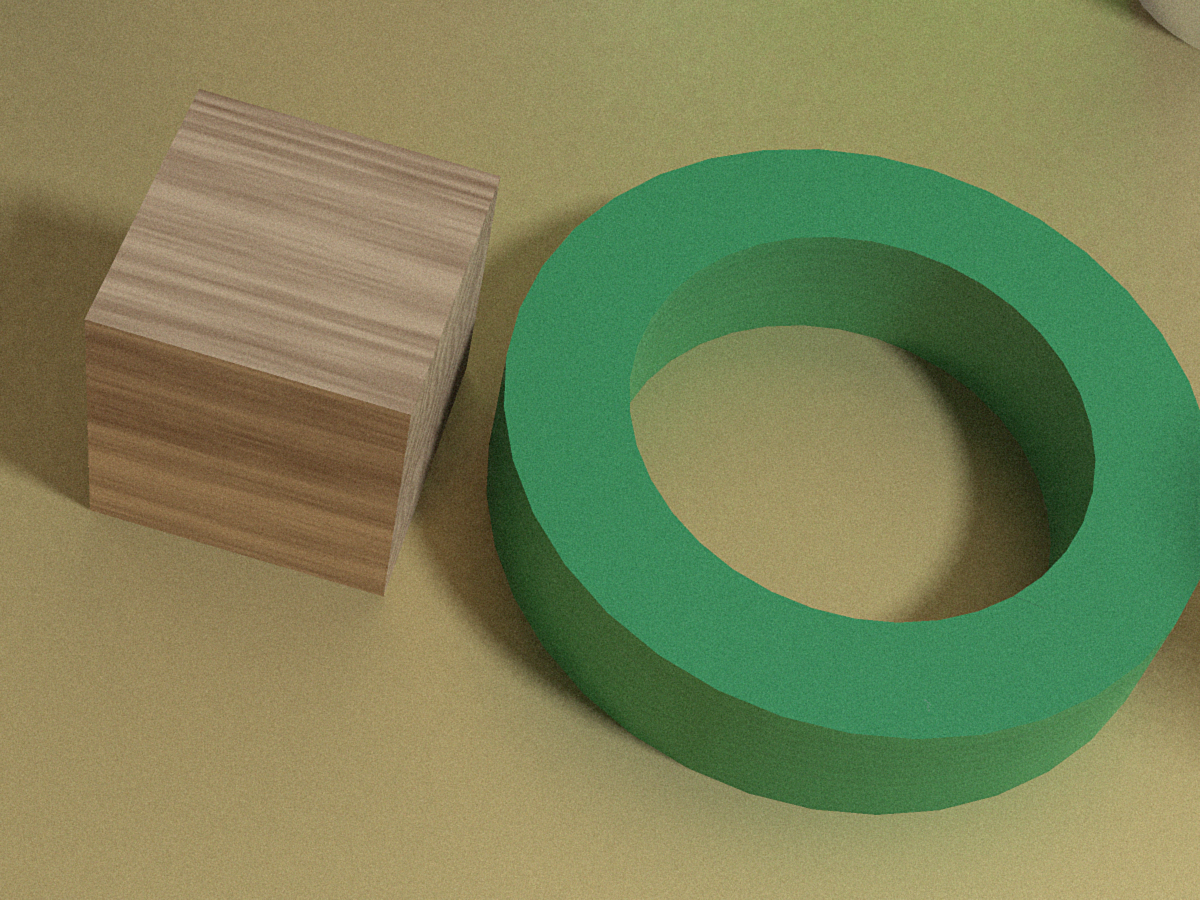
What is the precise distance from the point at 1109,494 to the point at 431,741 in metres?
0.114

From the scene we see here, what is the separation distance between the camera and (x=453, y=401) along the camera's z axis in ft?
1.340

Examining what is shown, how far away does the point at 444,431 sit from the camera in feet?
1.333

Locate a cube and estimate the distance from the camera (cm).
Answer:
(284,340), 35.1 cm

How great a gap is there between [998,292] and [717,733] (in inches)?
3.78

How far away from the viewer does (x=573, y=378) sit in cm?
38.6

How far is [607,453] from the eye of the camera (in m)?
0.379

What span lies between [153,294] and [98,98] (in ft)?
0.320

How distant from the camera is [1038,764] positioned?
0.380 m

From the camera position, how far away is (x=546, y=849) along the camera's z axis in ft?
1.195

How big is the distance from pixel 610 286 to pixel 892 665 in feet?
0.262

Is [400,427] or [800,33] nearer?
[400,427]

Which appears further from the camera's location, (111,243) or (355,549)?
(111,243)

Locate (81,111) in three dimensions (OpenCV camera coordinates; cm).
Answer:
(-9.2, -6.0, 43.5)

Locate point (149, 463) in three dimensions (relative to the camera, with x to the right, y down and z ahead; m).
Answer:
(-0.069, 0.002, 0.372)

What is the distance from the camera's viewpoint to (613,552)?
368 mm

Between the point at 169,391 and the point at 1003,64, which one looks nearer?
the point at 169,391

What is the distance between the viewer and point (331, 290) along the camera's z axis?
1.174 ft
